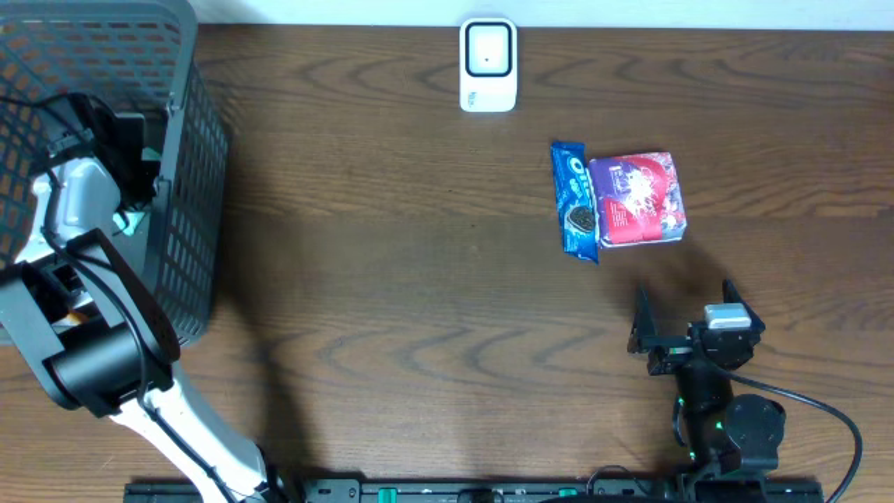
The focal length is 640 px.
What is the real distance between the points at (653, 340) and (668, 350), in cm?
1.9
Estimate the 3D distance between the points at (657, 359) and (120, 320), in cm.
53.4
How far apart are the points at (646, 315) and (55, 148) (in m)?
0.687
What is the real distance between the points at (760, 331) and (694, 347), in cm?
8.1
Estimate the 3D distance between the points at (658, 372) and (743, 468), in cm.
16.9
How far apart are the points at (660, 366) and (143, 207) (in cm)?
68.0
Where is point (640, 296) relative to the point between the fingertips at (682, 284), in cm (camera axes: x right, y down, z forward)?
-5.5, 1.4, -1.6
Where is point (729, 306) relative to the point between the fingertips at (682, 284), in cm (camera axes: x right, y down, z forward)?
5.3, 2.6, -0.8
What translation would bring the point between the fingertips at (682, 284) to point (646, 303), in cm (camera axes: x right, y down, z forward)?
-5.1, 2.1, -2.6
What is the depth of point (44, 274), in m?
0.509
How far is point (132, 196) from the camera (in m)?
0.794
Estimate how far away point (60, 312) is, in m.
0.532
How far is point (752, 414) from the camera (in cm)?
59.7
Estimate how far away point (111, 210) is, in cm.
63.0
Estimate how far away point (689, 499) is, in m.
0.643
